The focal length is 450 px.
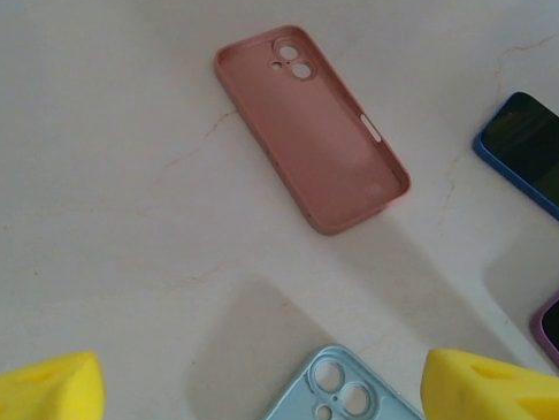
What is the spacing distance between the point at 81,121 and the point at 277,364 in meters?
0.187

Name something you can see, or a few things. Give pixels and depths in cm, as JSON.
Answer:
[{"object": "blue phone", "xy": [549, 177], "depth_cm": 31.9}, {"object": "tabletop", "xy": [59, 160], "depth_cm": 26.1}, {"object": "blue case", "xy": [341, 419], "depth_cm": 23.2}, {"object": "pink case", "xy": [312, 126], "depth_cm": 30.6}]

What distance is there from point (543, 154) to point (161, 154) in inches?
10.36

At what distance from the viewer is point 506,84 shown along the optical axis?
1.185 ft

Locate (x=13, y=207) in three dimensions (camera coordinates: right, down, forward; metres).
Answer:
(-0.149, -0.001, 0.245)

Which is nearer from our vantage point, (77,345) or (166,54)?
(77,345)

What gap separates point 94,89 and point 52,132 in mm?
41

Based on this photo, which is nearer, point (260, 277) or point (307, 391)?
point (307, 391)

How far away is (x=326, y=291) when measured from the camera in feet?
0.856

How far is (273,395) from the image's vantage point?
23.2cm

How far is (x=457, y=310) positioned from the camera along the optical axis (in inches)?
10.72

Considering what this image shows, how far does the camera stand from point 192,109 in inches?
11.58

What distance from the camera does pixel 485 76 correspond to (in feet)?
1.183

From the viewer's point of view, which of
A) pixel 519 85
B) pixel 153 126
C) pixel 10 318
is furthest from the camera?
pixel 519 85

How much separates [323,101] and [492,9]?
200mm

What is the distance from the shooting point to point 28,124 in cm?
26.7

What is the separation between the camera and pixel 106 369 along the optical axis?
0.221 m

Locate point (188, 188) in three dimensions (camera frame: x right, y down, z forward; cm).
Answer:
(-5.5, -1.3, 27.0)
